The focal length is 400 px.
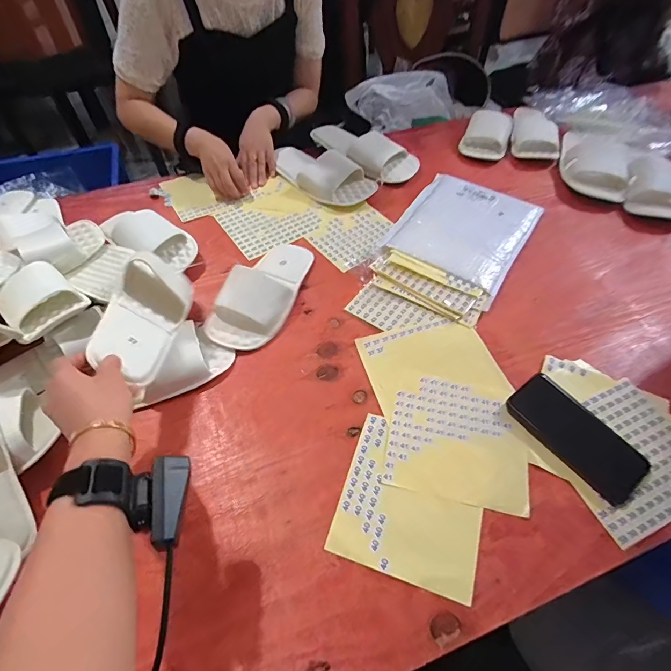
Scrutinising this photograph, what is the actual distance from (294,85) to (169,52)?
28.1cm

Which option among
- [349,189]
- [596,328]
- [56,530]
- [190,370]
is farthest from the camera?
[349,189]

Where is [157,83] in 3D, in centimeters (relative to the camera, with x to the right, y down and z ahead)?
(-36.8, -51.9, 81.4)

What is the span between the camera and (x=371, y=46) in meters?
1.063

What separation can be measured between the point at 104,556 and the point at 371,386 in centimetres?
35.3

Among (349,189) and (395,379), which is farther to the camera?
(349,189)

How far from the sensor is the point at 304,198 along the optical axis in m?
0.798

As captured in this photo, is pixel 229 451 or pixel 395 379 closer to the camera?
pixel 229 451

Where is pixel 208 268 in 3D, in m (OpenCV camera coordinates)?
(-0.219, -0.115, 0.678)

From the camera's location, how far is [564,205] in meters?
0.780

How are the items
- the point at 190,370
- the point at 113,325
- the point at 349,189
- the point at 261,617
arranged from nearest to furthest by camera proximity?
the point at 261,617
the point at 113,325
the point at 190,370
the point at 349,189

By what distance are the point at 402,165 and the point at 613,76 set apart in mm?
794

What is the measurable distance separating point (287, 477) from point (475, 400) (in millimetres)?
264

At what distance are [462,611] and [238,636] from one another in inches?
8.74

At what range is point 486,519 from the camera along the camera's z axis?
0.444 metres

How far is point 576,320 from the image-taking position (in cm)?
61.5

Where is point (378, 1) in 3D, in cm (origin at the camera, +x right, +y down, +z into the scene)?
(10.7, -84.0, 99.5)

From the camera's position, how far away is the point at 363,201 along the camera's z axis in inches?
30.84

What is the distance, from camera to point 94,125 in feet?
6.036

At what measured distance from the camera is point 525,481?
1.538ft

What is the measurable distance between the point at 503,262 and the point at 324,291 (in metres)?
0.307

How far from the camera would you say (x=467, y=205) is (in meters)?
0.748

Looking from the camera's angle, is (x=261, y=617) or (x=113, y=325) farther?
(x=113, y=325)
